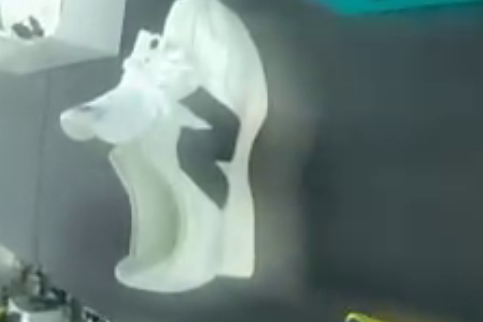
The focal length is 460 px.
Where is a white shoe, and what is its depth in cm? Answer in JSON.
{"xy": [190, 238], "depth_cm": 37.7}
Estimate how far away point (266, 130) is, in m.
0.419
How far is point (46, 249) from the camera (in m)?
0.768
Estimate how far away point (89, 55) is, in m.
0.654
